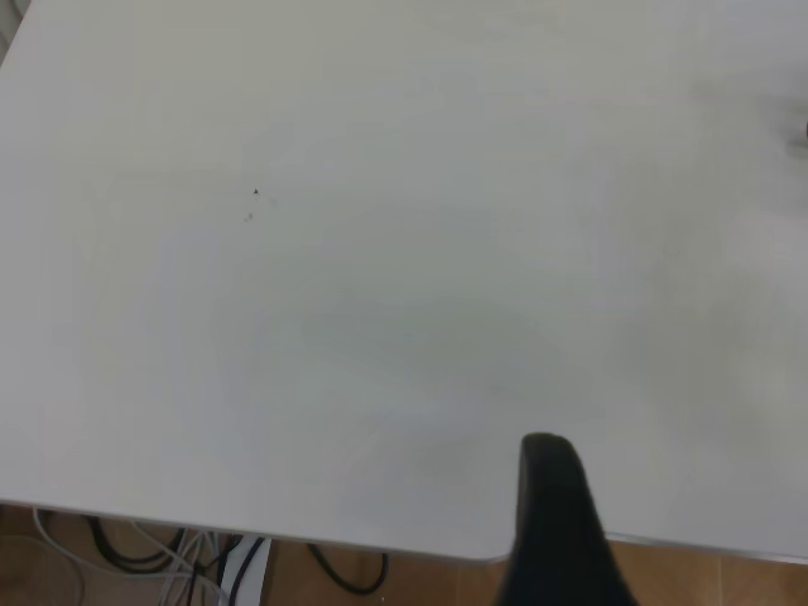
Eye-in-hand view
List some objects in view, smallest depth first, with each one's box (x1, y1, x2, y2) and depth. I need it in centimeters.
- white cable: [205, 532, 218, 558], 138.2 cm
- black cable: [85, 516, 184, 574], 138.4 cm

